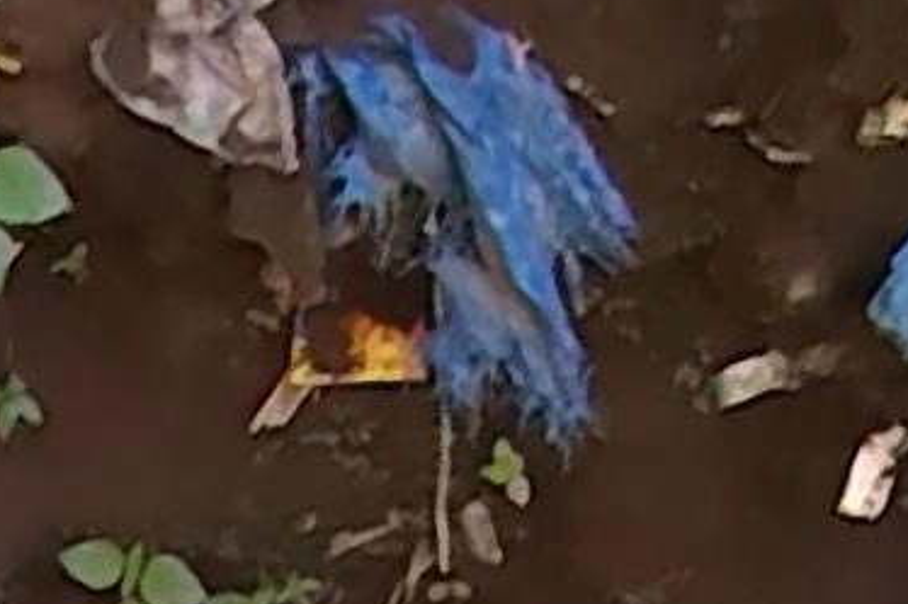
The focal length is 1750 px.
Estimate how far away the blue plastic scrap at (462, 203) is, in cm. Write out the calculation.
Endpoints: (334, 43), (574, 442)
True span ≈ 23.7 cm
Apparent span = √((574 - 334)² + (442 - 43)²) = 466 px
Distance = focal length · true span / apparent span = 1750 · 23.7 / 466 = 89.0 cm
